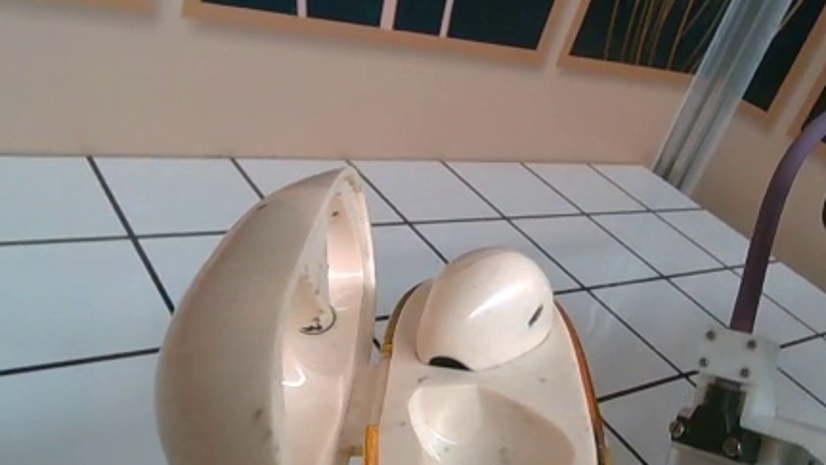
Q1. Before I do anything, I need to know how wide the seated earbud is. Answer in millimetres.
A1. It's about 15 mm across.

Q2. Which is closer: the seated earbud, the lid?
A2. the lid

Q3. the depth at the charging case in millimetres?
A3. About 72 mm.

